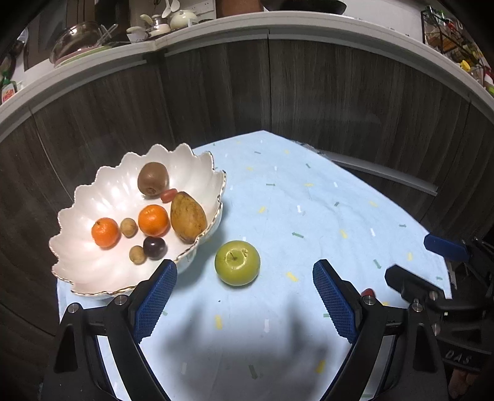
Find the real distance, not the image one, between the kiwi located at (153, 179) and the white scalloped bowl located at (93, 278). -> approx. 18.0 cm
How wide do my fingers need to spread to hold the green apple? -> approx. 4.7 cm
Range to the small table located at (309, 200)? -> approx. 28.3 cm
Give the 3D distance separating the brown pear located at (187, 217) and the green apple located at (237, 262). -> approx. 7.8 cm
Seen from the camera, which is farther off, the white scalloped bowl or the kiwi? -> the kiwi
